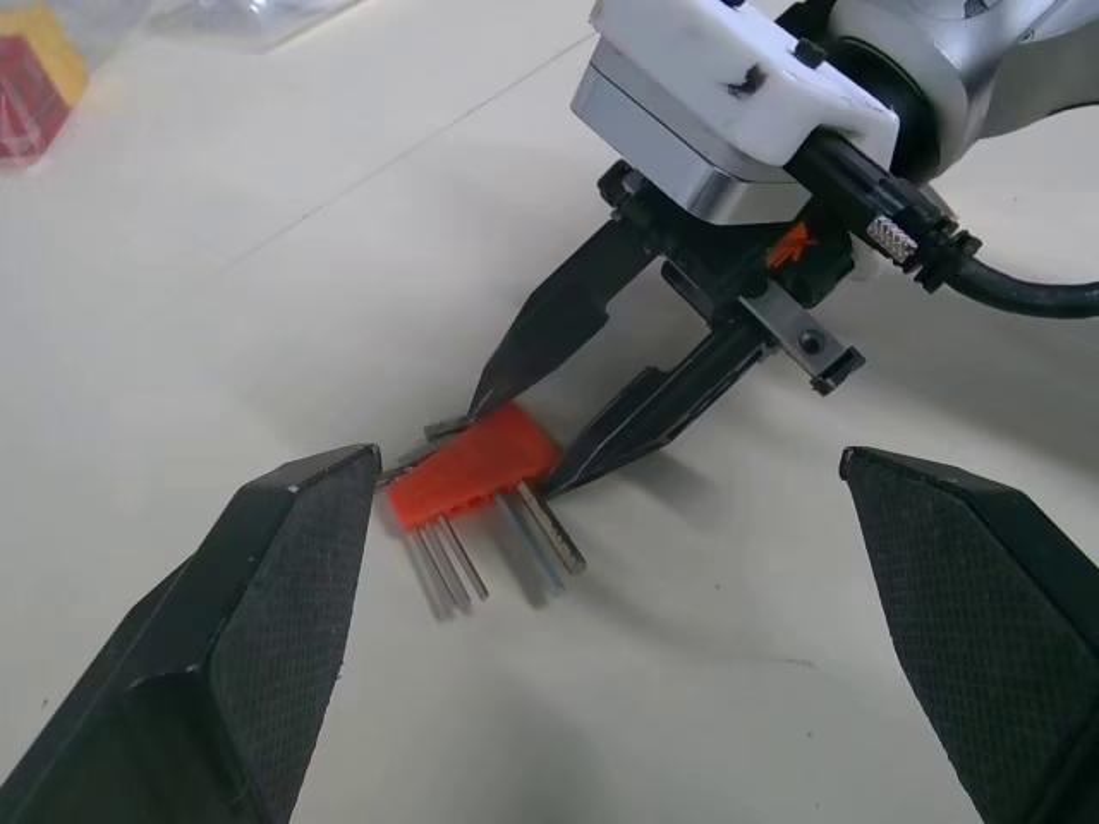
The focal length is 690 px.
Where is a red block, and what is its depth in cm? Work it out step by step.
Location: (31, 107)
Opposite edges: (35, 55), (35, 158)
Size in pixels = 158 - 55 = 103 px
Real size ≈ 4.7 cm
Distance = focal length * real size / size in pixels = 690 * 4.7 / 103 = 31.5 cm
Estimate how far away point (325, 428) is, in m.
0.200
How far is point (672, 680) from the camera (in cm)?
14.8
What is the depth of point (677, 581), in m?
0.162
